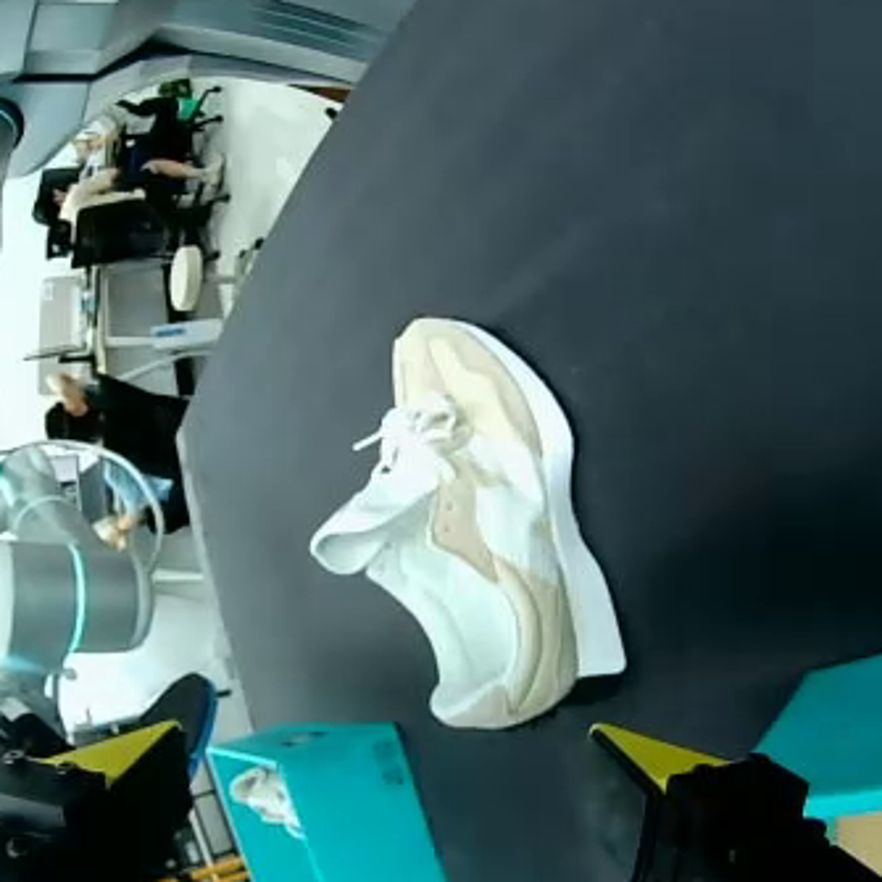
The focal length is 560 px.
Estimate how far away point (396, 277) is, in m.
0.479
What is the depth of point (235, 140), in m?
2.839
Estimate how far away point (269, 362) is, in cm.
73.0
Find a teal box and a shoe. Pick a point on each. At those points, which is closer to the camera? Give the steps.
Teal box: at (340, 880), depth: about 48.0 cm
Shoe: at (485, 538), depth: about 30.4 cm
Comparison: 30.4 < 48.0
Answer: shoe
